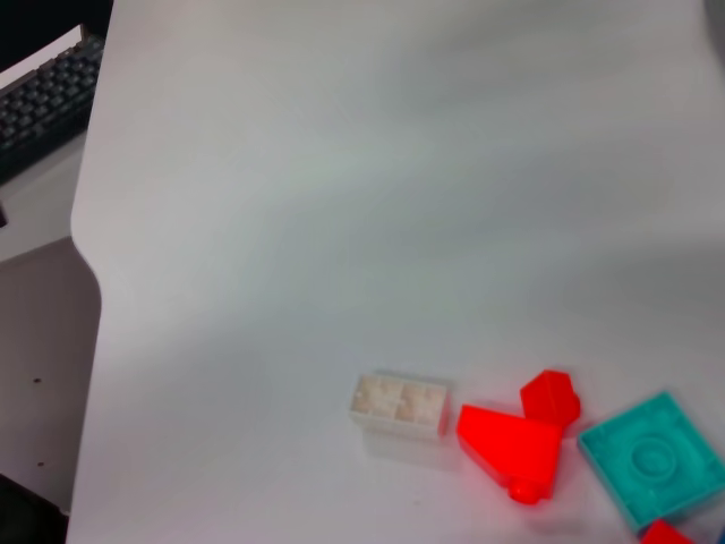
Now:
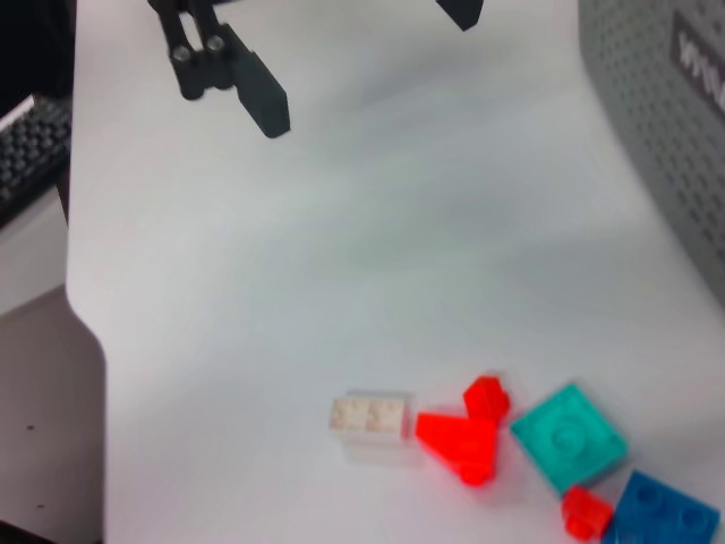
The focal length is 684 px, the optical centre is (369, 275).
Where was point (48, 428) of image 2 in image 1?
[54, 383]
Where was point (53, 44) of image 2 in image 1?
out of view
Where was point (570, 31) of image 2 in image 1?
out of view
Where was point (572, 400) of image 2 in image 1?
[662, 414]
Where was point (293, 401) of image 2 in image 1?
[311, 374]
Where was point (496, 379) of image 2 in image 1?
[567, 376]
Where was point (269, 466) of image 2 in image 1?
[272, 447]
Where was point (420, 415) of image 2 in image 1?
[465, 408]
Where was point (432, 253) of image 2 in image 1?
[496, 219]
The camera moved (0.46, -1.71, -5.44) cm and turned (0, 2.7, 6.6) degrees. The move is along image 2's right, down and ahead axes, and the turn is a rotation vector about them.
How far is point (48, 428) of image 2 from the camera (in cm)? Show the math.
In image 1: (54, 383)
Lens distortion: small
With the camera's turn undone = (54, 383) rotated by (0, -2.7, -6.6) degrees = (29, 424)
Parallax in x = 29 − 48 = -19 px
Pixels from centre = 29 − 369 = -340 px
Depth = (focal length × move right − pixels from centre × move ahead) / parallax = (684 × 0.46 − (-340) × (-5.44)) / (-19) = (314.64 − 1849.6) / (-19) = -1534.96 / (-19) = 80.8 cm
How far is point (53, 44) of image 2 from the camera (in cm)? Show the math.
In image 1: out of view, so can't triangulate
Estimated depth ≈ 69.5 cm
